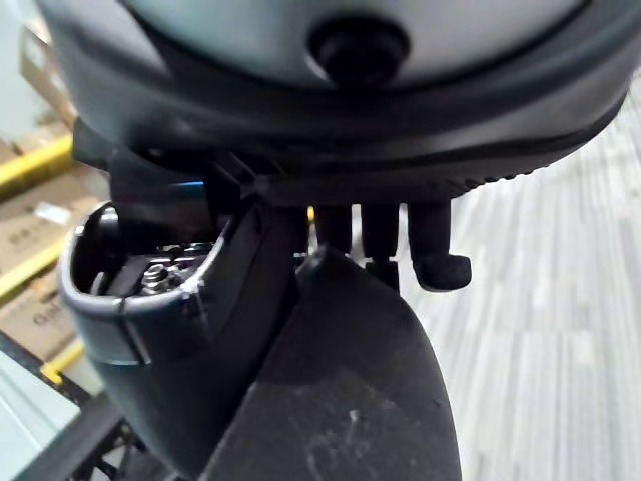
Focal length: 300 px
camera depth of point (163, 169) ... 5.6 centimetres
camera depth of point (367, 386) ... 6.5 centimetres
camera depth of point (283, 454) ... 5.3 centimetres
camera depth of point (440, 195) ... 7.5 centimetres
